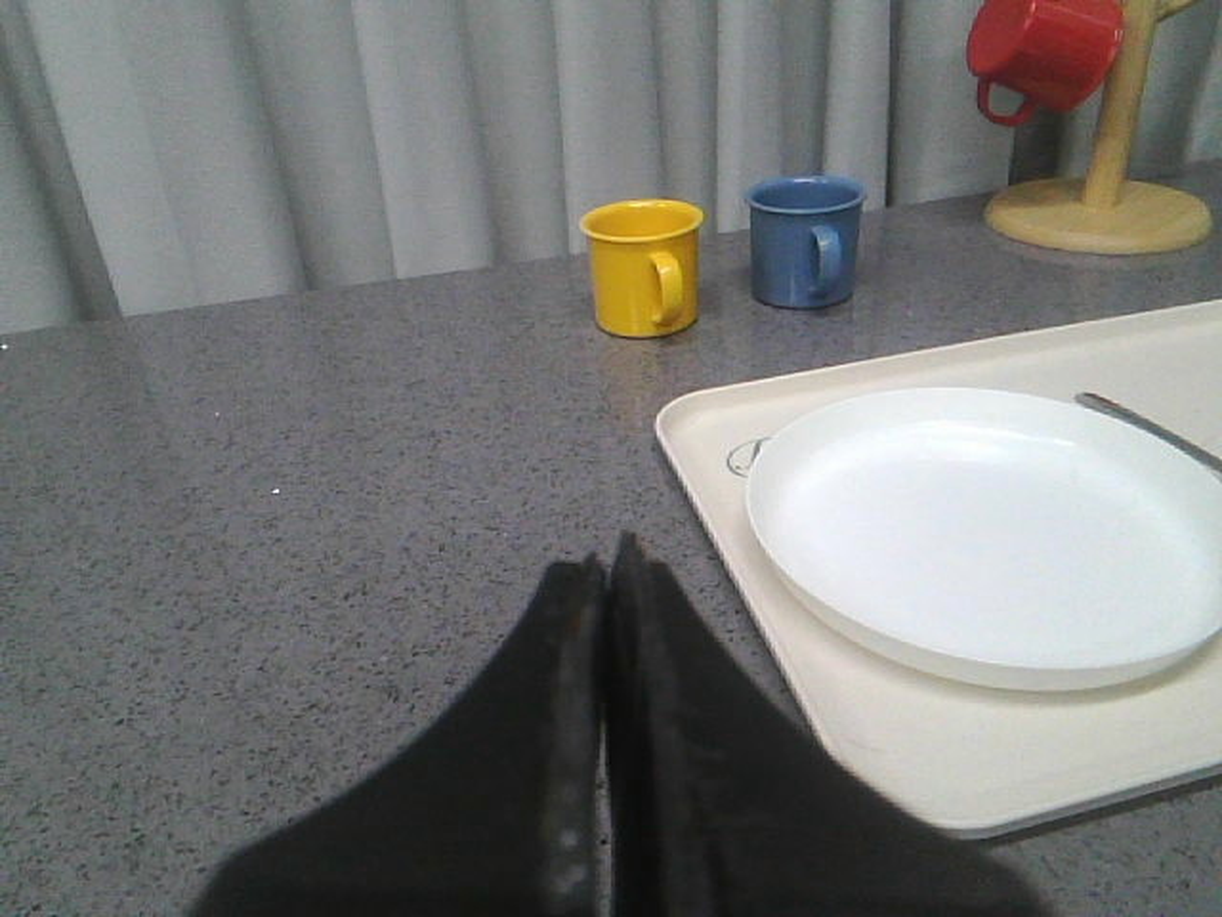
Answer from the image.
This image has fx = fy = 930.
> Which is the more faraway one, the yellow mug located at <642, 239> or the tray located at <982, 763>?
The yellow mug is the more distant one.
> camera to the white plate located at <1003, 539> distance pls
It's 38.8 centimetres away.
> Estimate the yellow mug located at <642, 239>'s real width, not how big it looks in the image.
Looks like 6.8 centimetres.
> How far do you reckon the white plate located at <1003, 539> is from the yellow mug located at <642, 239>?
The distance is about 27.3 centimetres.
